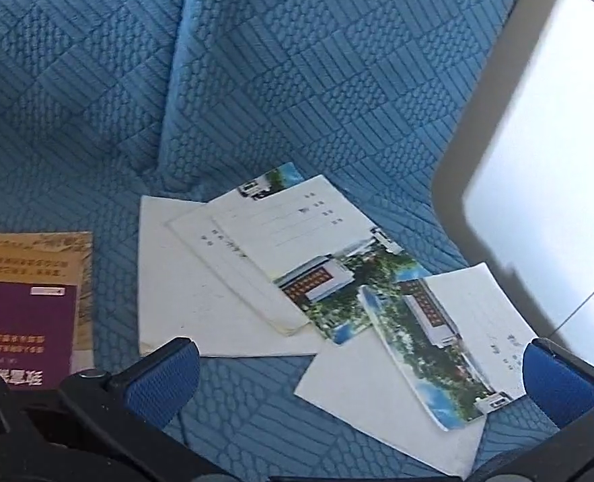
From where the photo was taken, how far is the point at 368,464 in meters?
0.388

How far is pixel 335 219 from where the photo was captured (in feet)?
1.922

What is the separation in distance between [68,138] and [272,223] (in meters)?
0.251

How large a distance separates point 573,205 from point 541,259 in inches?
3.55

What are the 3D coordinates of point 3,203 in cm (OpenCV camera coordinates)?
(-30.6, -3.6, 45.6)

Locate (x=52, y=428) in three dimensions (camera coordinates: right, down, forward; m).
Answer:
(-0.050, 0.037, 0.087)

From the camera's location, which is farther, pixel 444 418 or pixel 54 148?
pixel 54 148

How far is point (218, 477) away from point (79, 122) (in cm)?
51.9

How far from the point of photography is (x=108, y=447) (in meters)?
0.075

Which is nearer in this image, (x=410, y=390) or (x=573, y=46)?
(x=410, y=390)

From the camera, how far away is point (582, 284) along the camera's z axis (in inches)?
21.67

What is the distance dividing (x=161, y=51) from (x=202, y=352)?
0.951 ft

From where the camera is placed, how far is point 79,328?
38.8 centimetres

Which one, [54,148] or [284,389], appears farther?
[54,148]

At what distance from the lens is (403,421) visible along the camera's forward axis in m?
0.423

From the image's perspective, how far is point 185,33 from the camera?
439mm

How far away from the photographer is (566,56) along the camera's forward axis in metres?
0.538

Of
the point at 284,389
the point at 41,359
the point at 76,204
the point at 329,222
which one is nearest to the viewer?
the point at 41,359

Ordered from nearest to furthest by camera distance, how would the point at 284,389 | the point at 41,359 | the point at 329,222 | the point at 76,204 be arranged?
1. the point at 41,359
2. the point at 284,389
3. the point at 76,204
4. the point at 329,222

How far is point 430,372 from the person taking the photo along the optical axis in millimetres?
465

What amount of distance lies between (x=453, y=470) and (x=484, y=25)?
47.4 cm

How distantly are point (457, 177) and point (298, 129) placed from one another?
0.999 ft

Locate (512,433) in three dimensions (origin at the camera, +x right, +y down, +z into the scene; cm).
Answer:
(20.6, 19.3, 43.7)
